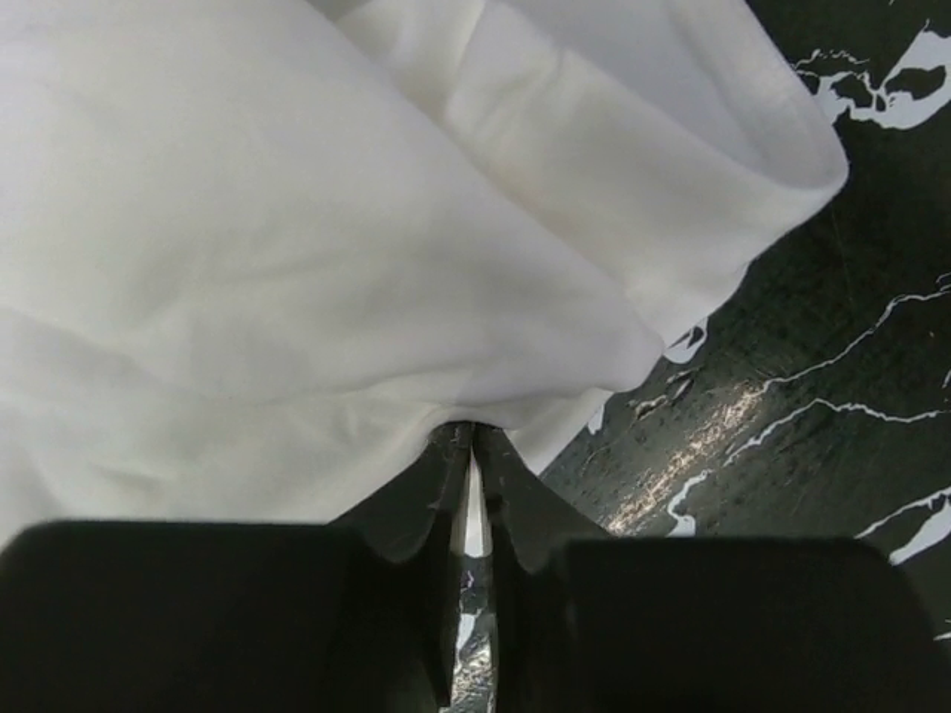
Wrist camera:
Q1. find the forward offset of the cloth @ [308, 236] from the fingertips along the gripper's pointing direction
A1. Depth-wise, along the approach, the cloth @ [308, 236] lies in front of the fingers by 0.9 in.

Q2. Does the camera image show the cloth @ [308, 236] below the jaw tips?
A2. No.

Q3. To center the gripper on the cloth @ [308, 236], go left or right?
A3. In this image, the cloth @ [308, 236] sits on the gripper's left.

